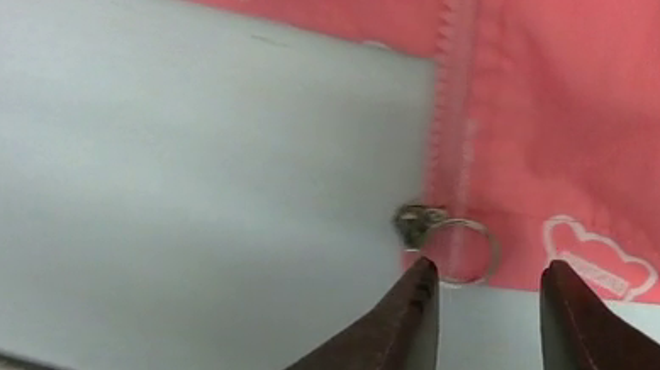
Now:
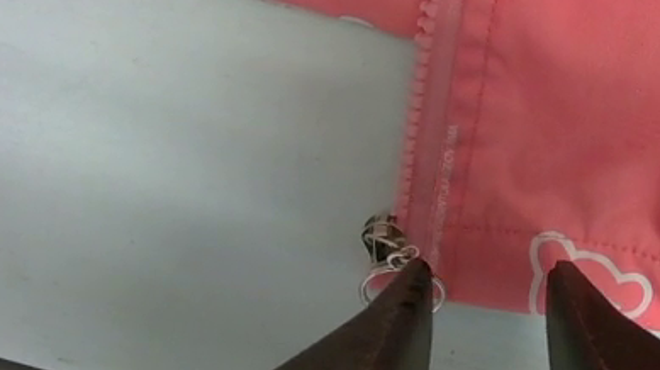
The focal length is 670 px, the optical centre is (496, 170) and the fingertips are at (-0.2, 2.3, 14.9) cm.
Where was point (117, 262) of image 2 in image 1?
[175, 273]
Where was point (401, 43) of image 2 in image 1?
[419, 63]
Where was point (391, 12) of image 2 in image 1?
[408, 37]
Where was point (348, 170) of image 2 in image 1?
[377, 172]
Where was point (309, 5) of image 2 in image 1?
[342, 34]
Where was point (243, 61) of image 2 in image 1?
[285, 85]
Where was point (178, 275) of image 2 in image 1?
[228, 281]
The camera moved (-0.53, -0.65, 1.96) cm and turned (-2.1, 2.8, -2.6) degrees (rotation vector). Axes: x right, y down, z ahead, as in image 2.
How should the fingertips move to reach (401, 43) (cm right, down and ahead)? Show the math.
Match in image 1: (419, 63)
Lens distortion: small
With the camera's turn undone = (419, 63) rotated by (2.1, -2.8, 2.6) degrees = (391, 33)
Parallax in x = 391 - 401 = -10 px
Pixels from centre = 391 - 496 = -105 px
Depth = (focal length * move right - pixels from centre * move ahead) / parallax = (670 * (-0.53) - (-105) * 1.96) / (-10) = (-355.1 - (-205.8)) / (-10) = -149.3 / (-10) = 14.9 cm
Right of the camera = (x - centre x) * depth / focal length = (401 - 496) * 14.9 / 670 = -2.1 cm
Down from the camera = (y - centre y) * depth / focal length = (43 - 170) * 14.9 / 670 = -2.8 cm
Offset = (right, down, depth) - fingertips = (-2.1, -2.8, 14.9) - (-0.2, 2.3, 14.9) = (-1.9, -5.1, 0.0) cm
Between the fingers? no
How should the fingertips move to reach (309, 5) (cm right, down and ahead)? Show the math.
Match in image 1: (342, 34)
Lens distortion: small
With the camera's turn undone = (342, 34) rotated by (2.1, -2.8, 2.6) degrees = (313, -1)
Parallax in y = -1 - 5 = -6 px, too small to triangulate
Depth by eye ≈ 14.4 cm
Right of the camera = (x - centre x) * depth / focal length = (309 - 496) * 14.4 / 670 = -4.0 cm
Down from the camera = (y - centre y) * depth / focal length = (5 - 170) * 14.4 / 670 = -3.5 cm
Offset = (right, down, depth) - fingertips = (-4.0, -3.5, 14.4) - (-0.2, 2.3, 14.9) = (-3.8, -5.8, -0.5) cm
Between the fingers? no
